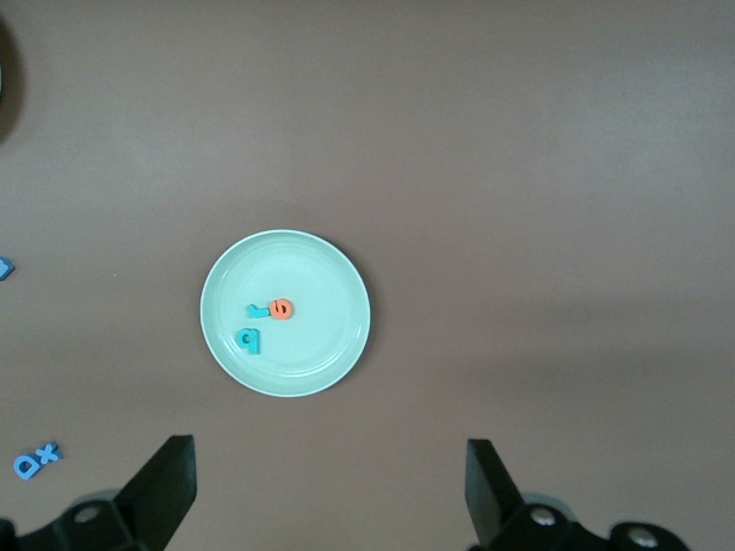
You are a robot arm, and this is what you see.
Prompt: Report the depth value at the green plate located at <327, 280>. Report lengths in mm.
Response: about 545 millimeters

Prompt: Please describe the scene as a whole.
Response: A pale turquoise plate holding a few small letter shapes rests on a plain, brownish-grey surface. Additional blue pieces lie towards the left side of the view. Two dark gripper fingers extend into the frame from the bottom.

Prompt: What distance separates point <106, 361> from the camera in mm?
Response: about 576 millimeters

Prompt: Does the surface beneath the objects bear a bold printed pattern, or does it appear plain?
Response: The surface appears plain, with only soft shadows and gentle variations in light.

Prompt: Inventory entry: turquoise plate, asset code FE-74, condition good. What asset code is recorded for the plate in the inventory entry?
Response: FE-74

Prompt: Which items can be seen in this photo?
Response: The photo shows a round plate, several small colourful letters, a few partly visible blue objects at the left edge, and two dark gripper fingers.

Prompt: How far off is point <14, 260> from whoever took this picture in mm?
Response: about 563 millimeters

